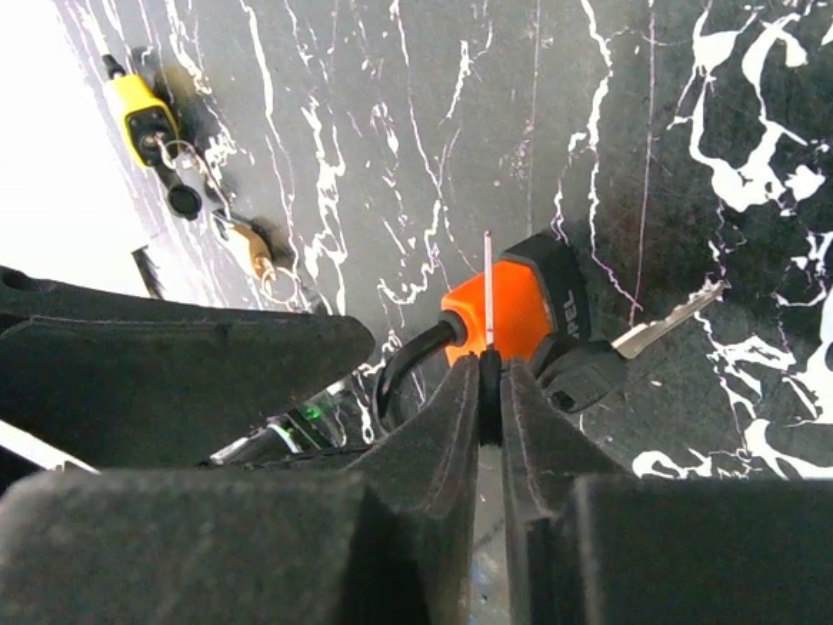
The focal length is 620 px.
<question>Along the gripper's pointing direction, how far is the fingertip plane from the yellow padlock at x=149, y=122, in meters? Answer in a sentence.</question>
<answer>In the pointing direction, the distance still to close between the jaws and the yellow padlock at x=149, y=122 is 0.243 meters.</answer>
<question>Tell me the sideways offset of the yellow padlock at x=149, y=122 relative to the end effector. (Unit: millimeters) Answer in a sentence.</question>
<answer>Taken left-right from the claw, the yellow padlock at x=149, y=122 is located 205 millimeters to the left.</answer>
